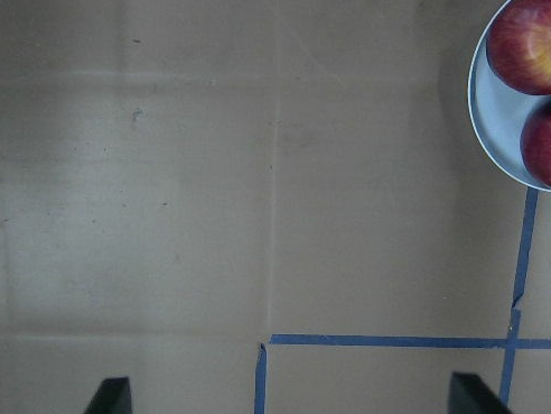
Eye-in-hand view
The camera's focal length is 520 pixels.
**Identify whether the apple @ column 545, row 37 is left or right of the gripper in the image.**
Right.

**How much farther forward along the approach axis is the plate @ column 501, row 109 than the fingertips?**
Around 28.9 centimetres.

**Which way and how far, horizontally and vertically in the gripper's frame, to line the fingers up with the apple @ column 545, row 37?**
19.9 centimetres to the right / 15.4 centimetres up.

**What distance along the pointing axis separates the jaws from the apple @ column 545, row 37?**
Around 22.1 centimetres.

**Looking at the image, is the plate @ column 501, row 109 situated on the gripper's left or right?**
Right.

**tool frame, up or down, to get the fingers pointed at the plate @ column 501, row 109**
Up.

